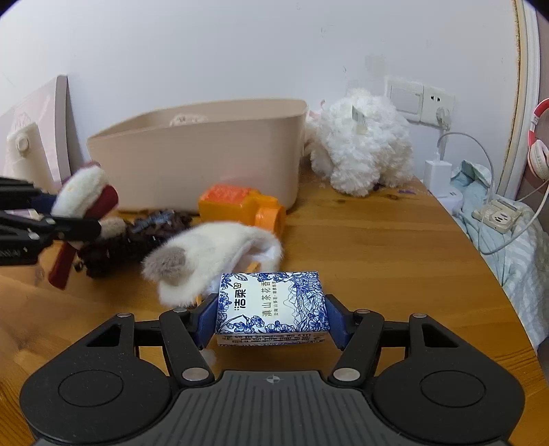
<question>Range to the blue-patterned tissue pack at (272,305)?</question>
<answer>12.8 cm</answer>
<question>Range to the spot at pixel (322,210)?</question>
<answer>31.3 cm</answer>
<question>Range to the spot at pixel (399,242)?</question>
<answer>26.0 cm</answer>
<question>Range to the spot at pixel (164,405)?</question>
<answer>4.3 cm</answer>
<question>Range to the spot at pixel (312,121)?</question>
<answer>38.8 cm</answer>
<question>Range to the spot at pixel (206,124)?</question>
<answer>22.2 cm</answer>
